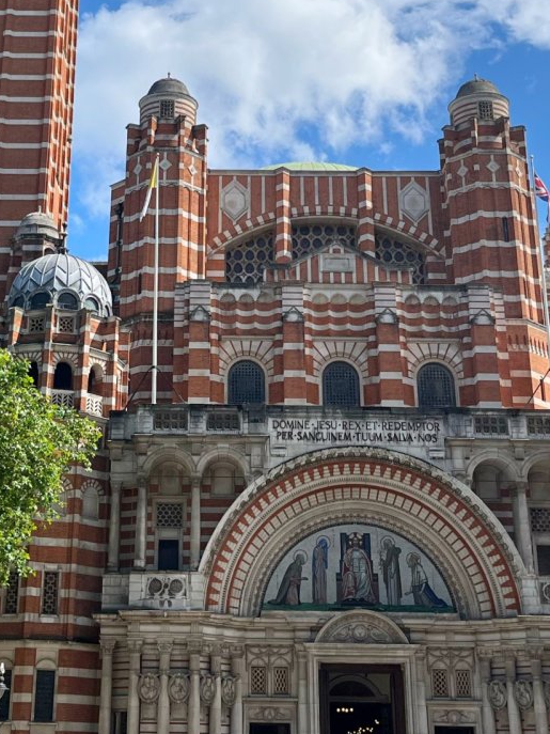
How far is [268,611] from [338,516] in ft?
12.7

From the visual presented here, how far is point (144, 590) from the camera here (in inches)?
1667

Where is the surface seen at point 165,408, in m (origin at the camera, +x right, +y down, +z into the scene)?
(-3.78, 1.39, 44.92)

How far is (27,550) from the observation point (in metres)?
43.2

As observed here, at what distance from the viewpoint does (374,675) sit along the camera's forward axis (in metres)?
45.3

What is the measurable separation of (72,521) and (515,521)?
14.8 m

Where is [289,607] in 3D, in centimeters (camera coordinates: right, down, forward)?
(44, 772, 4406)

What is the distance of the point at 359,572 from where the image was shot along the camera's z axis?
4442 centimetres

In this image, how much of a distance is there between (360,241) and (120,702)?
2048 centimetres

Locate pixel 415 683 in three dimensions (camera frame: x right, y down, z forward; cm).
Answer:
(439, 984, 4330)

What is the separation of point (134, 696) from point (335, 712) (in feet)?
26.9

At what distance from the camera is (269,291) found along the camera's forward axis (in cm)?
5008

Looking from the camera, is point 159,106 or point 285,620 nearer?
point 285,620

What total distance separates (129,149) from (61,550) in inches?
735

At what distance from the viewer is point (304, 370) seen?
48.7 m

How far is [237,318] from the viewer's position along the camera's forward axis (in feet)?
163

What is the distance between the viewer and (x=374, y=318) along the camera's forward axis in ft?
163

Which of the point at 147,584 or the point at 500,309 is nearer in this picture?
the point at 147,584

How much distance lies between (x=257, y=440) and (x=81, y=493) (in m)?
6.22

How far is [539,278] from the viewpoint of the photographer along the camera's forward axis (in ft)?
171
